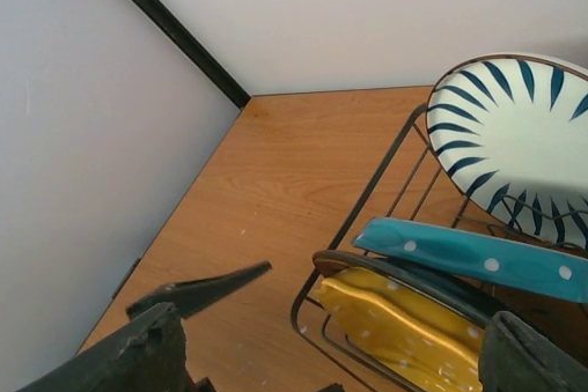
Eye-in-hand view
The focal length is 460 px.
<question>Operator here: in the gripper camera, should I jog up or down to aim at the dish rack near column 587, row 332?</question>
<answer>Down</answer>
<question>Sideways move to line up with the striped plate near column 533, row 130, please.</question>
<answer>Right 0.156 meters</answer>
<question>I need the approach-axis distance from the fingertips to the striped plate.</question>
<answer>0.263 meters</answer>
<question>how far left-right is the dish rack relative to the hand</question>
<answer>Right 0.203 meters</answer>
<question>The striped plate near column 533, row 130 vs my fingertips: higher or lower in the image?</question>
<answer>Higher</answer>
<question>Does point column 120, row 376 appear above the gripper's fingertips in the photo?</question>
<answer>No</answer>
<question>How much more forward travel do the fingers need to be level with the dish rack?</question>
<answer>0.191 meters</answer>
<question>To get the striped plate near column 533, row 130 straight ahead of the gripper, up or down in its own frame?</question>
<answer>Down</answer>
